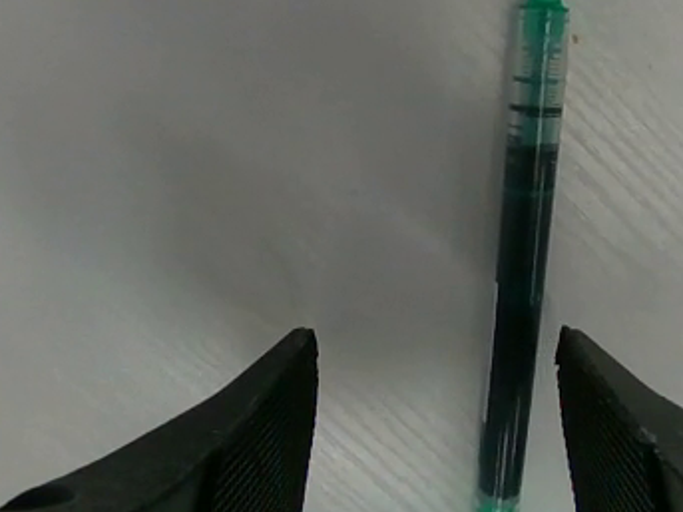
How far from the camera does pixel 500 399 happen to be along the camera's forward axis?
0.507 ft

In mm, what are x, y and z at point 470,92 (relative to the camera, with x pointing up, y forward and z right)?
(30, 142, 24)

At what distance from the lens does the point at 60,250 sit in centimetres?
15.7

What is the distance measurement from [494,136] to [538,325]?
3.8 centimetres

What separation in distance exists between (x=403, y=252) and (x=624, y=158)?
0.152 feet

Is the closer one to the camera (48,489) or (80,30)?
(48,489)

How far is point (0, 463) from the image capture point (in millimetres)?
171

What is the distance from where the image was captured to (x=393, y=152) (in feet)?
0.481

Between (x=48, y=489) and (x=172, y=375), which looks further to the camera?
(x=172, y=375)

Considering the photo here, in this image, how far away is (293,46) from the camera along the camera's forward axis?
0.468ft

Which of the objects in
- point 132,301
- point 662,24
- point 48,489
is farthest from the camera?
point 132,301

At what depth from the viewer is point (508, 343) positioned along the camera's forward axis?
151 mm

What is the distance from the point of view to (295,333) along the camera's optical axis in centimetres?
14.7

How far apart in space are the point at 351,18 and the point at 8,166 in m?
0.069

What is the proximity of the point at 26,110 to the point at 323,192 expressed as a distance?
0.056 metres

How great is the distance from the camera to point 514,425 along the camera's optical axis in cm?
15.5

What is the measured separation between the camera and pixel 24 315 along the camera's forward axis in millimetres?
161

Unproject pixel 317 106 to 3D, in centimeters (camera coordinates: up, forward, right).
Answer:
(2.8, 14.5, -0.4)

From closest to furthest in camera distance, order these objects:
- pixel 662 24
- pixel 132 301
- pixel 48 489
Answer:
pixel 48 489, pixel 662 24, pixel 132 301

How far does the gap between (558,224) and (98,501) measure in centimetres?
10.1

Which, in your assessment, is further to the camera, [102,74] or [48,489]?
[102,74]

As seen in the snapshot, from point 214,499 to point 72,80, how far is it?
92mm

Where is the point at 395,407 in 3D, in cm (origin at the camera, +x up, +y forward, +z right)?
(-3.1, 16.1, 1.1)
